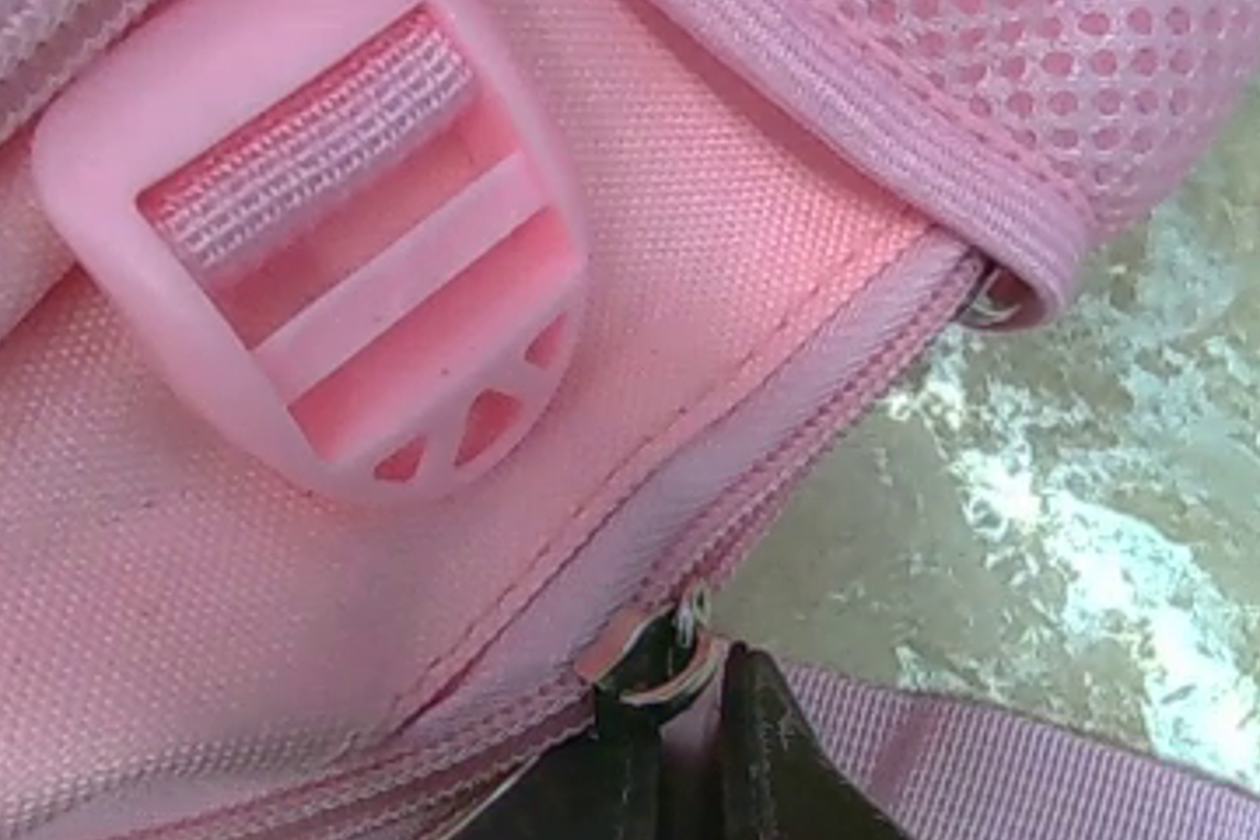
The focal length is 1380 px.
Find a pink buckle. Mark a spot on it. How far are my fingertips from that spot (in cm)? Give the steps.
Where the fingertips would meet: at (694, 678), depth ≈ 14.9 cm
Pink buckle: at (309, 176), depth ≈ 9.2 cm
Forward = object depth - fingertip depth = 9.2 - 14.9 = -5.7 cm
Right of the fingertips ≈ -2.5 cm
Down from the fingertips ≈ -4.0 cm
Distance = √(forward² + right² + down²) = √((-5.7)² + (-2.5)² + (-4.0)²) = 7.4 cm
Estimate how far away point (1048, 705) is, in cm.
18.1
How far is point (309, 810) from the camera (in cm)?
11.2
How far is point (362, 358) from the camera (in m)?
0.10
